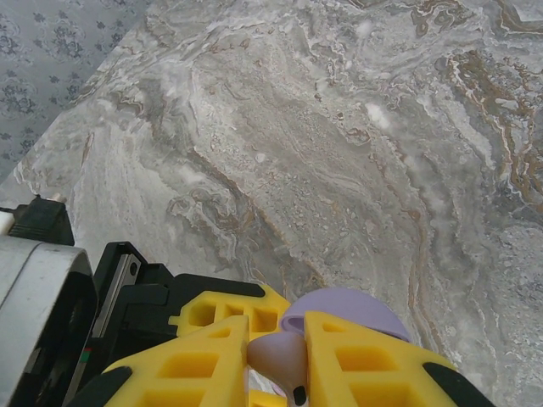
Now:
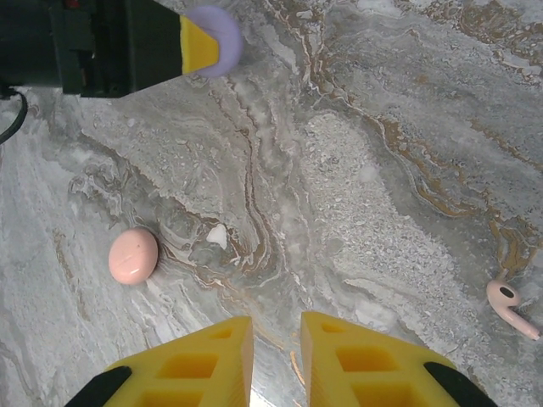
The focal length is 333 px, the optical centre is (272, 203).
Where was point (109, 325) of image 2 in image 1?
hidden
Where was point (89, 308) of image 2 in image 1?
hidden
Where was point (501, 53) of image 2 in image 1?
out of view
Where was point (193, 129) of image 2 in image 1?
[343, 190]
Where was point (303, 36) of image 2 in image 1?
[503, 128]
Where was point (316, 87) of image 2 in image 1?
[519, 192]
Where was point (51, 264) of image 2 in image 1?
hidden
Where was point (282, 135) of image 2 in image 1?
[466, 234]
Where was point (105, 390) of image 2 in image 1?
on the gripper
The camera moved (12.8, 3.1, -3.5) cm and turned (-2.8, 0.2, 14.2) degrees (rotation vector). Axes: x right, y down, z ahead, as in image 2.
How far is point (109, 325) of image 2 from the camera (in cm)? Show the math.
Match in image 1: hidden, so can't triangulate
Estimated depth ~ 30.2 cm
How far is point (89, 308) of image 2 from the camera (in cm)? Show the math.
Match in image 1: hidden, so can't triangulate
Estimated depth ~ 31.9 cm
